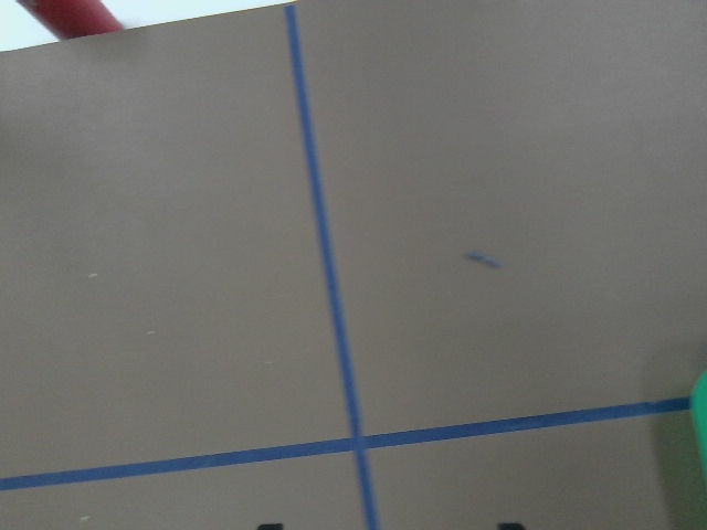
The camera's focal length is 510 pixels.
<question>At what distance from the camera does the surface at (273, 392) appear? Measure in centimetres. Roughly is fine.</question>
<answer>43</answer>
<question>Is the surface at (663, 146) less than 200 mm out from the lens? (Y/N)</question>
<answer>N.</answer>
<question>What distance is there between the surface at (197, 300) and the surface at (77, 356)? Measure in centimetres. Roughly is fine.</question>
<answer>12</answer>
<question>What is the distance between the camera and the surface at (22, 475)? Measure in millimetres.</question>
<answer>437</answer>
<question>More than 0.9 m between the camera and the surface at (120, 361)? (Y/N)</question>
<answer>N.</answer>
